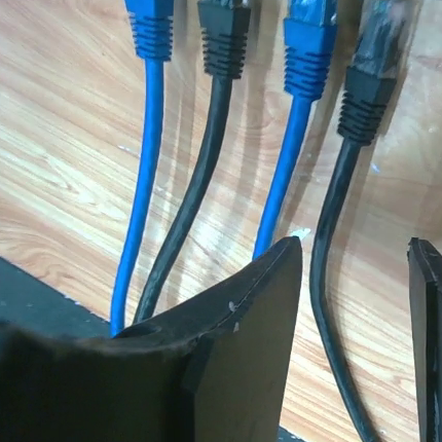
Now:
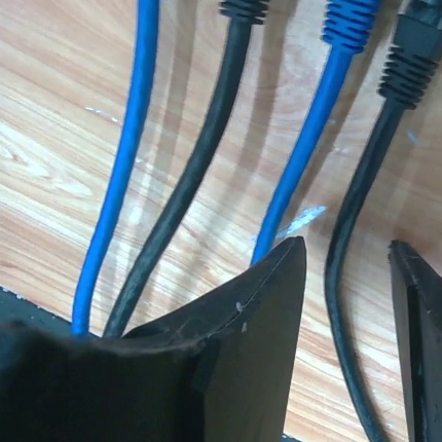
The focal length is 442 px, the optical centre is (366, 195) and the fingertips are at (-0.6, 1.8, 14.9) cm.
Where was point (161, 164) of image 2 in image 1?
[177, 193]
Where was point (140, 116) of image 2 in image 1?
[153, 153]
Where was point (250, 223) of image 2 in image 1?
[248, 242]
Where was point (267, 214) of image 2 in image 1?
[258, 233]
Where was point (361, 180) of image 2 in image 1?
[330, 205]
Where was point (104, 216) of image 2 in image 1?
[130, 233]
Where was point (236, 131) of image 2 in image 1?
[233, 164]
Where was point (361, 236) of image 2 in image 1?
[340, 255]
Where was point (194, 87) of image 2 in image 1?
[198, 129]
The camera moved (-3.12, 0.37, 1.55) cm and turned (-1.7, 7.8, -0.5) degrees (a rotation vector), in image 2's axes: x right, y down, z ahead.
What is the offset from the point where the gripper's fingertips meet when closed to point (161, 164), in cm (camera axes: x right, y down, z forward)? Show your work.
Same point in image 1: (177, 193)
Lens distortion: small
With the camera's turn undone = (177, 193) rotated by (1.7, -7.8, 0.5) degrees = (101, 177)
Shift in x = 101 - 161 = -60 px
Pixels from centre = 101 - 366 = -265 px
Depth = (focal length * move right - pixels from centre * move ahead) / shift = (442 * (-3.12) - (-265) * 1.55) / (-60) = (-1379.04 - (-410.75)) / (-60) = -968.29 / (-60) = 16.1 cm
Right of the camera = (x - centre x) * depth / focal length = (161 - 366) * 16.1 / 442 = -7.5 cm
Down from the camera = (y - centre y) * depth / focal length = (164 - 195) * 16.1 / 442 = -1.1 cm
From the fingertips = (right, down, depth) - fingertips = (-7.5, -1.1, 16.1) - (-0.6, 1.8, 14.9) = (-6.9, -2.9, 1.2) cm
Is that point where the fingertips would close? no
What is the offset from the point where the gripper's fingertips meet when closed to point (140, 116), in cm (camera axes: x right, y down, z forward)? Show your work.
Same point in image 1: (153, 153)
Lens distortion: small
With the camera's turn undone = (153, 153) rotated by (1.7, -7.8, 0.5) degrees = (73, 133)
Shift in x = 73 - 140 = -67 px
Pixels from centre = 73 - 366 = -293 px
Depth = (focal length * move right - pixels from centre * move ahead) / shift = (442 * (-3.12) - (-293) * 1.55) / (-67) = (-1379.04 - (-454.15)) / (-67) = -924.89 / (-67) = 13.8 cm
Right of the camera = (x - centre x) * depth / focal length = (140 - 366) * 13.8 / 442 = -7.1 cm
Down from the camera = (y - centre y) * depth / focal length = (116 - 195) * 13.8 / 442 = -2.5 cm
From the fingertips = (right, down, depth) - fingertips = (-7.1, -2.5, 13.8) - (-0.6, 1.8, 14.9) = (-6.5, -4.3, -1.1) cm
Is that point where the fingertips would close? no
